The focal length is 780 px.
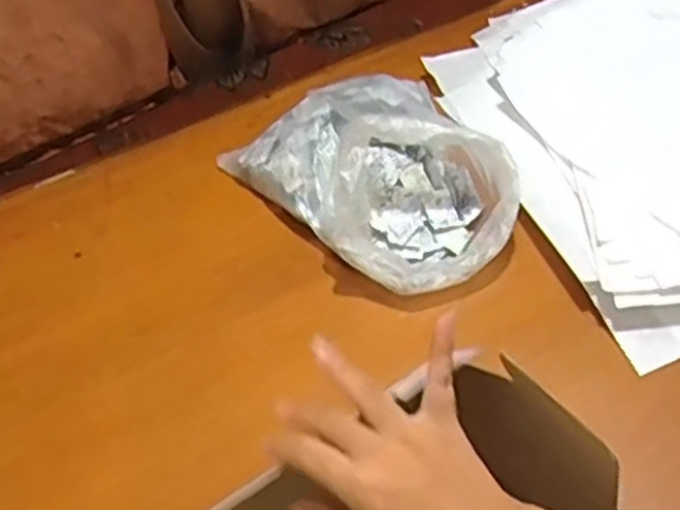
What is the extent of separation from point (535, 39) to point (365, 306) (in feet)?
1.086

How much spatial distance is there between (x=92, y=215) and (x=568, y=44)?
1.637 ft

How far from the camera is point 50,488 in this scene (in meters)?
0.601

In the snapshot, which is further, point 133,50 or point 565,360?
point 133,50

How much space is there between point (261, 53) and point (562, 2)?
364 millimetres

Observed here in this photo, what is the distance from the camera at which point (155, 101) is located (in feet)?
3.112

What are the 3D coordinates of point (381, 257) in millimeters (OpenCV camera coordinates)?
(34, 2, 641)

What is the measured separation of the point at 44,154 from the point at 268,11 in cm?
31.2

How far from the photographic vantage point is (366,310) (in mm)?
655

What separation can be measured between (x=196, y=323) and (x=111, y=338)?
73 millimetres

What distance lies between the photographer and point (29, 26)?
2.408 ft

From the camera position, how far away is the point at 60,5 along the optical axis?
731mm

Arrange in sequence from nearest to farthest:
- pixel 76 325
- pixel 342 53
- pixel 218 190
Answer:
1. pixel 76 325
2. pixel 218 190
3. pixel 342 53

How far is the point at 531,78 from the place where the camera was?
0.756 m

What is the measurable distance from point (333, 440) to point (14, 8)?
0.534 metres

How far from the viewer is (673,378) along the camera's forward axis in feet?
1.914

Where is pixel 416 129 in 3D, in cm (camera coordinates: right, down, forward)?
(6.2, -10.1, 62.5)

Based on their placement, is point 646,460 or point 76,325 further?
point 76,325

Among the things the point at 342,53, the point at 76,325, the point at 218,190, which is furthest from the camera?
the point at 342,53

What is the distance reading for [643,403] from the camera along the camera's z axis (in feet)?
1.892

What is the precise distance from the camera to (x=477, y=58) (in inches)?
32.21

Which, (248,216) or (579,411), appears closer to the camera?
(579,411)

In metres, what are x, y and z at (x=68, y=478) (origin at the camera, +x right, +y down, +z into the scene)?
(-0.210, 0.173, 0.606)
